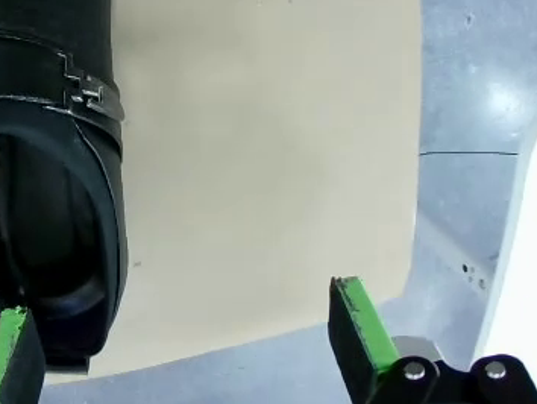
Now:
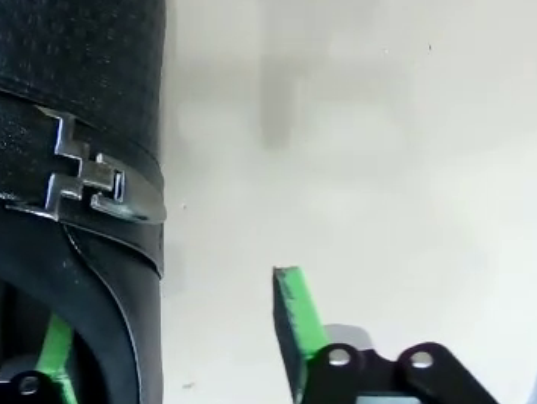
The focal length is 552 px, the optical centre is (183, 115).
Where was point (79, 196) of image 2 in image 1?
[81, 100]
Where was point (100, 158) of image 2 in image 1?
[89, 78]
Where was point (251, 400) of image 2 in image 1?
[185, 273]
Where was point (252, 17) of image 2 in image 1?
out of view
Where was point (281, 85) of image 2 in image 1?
[188, 32]
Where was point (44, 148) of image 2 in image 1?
[59, 72]
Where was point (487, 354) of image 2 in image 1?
[364, 229]
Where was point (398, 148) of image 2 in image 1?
[273, 71]
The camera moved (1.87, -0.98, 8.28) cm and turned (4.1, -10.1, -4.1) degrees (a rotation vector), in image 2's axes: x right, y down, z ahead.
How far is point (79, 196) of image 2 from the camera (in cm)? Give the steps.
Match in image 1: (81, 100)
Lens distortion: small
Corrected for the turn = (81, 100) rotated by (-4.1, 10.1, 4.1) degrees = (179, 136)
Parallax in x = 179 - 79 = 100 px
Pixels from centre = 179 - 183 = -4 px
Depth = (focal length * move right - pixels from centre * move ahead) / parallax = (552 * 1.87 - (-4) * 8.28) / 100 = (1032.24 - (-33.12)) / 100 = 1065.36 / 100 = 10.7 cm
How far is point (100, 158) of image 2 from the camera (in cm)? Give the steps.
Match in image 1: (89, 78)
Lens distortion: small
Corrected for the turn = (89, 78) rotated by (-4.1, 10.1, 4.1) degrees = (189, 115)
Parallax in x = 189 - 100 = 89 px
Pixels from centre = 189 - 183 = 6 px
Depth = (focal length * move right - pixels from centre * move ahead) / parallax = (552 * 1.87 - 6 * 8.28) / 89 = (1032.24 - 49.68) / 89 = 982.56 / 89 = 11.0 cm
